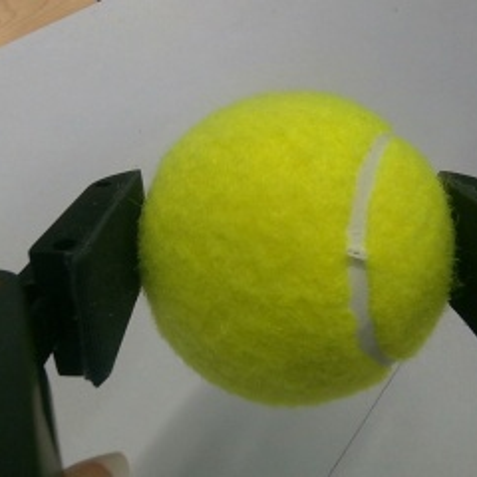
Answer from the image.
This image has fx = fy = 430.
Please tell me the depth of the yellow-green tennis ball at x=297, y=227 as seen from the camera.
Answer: 77 millimeters.
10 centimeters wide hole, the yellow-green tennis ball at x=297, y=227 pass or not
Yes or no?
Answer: Yes.
